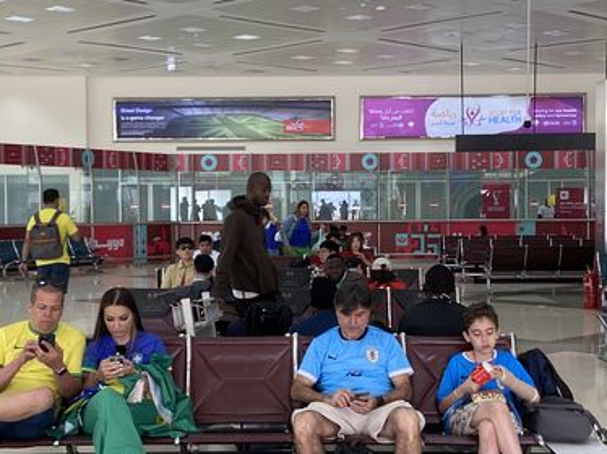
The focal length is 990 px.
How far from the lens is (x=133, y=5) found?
722 inches

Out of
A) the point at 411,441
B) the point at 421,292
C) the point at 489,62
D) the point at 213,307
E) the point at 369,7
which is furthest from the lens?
the point at 489,62

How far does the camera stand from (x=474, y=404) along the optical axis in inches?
188

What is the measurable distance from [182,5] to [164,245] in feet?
36.1

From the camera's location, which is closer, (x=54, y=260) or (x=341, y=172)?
(x=54, y=260)

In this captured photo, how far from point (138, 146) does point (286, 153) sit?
446 cm

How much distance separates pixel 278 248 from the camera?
51.8 ft

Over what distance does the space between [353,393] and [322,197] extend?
2333 centimetres

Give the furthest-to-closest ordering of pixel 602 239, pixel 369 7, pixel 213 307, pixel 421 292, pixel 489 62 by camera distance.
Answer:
pixel 489 62 > pixel 369 7 > pixel 602 239 > pixel 213 307 > pixel 421 292

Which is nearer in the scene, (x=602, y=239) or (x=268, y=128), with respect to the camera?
(x=602, y=239)

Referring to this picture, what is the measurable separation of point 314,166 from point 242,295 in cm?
2094

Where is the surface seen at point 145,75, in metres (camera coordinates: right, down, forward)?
(-4.61, -4.41, 28.83)

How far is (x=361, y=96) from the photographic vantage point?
2949 cm

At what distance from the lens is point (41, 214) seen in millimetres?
10908

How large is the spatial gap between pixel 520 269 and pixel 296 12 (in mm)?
6440

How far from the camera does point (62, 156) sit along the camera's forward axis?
2410cm

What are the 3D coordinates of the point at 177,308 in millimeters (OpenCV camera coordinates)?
(-919, 599, 7242)

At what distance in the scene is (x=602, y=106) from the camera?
506 inches

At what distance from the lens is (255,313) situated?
6.65 metres

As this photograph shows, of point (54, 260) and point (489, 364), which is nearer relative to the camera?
point (489, 364)

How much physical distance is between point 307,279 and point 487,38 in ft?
43.9

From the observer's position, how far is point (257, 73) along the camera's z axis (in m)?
28.7

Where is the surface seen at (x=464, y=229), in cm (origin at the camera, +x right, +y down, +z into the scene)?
(448, 7, 2762)
